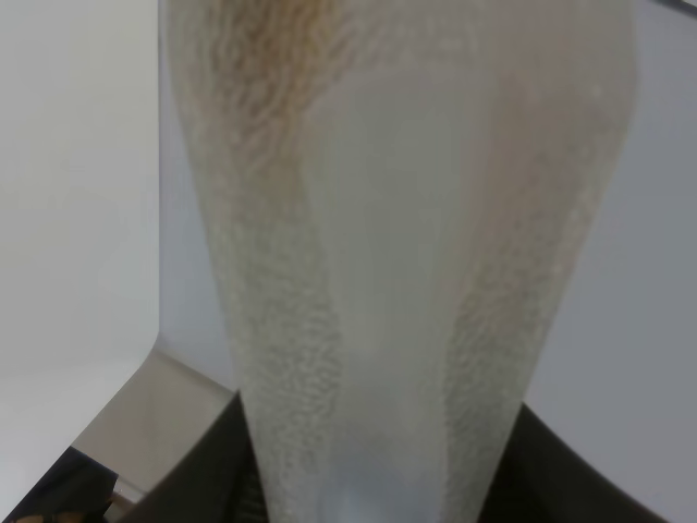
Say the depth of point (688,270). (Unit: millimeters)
287 millimeters.
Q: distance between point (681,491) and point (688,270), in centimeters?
13.2 centimeters or so.
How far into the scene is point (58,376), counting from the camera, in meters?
0.329 meters from the camera.
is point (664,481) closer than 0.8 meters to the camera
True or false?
True.
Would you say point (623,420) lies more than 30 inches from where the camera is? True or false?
False.
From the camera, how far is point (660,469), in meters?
It's roughly 0.343 meters from the lens.
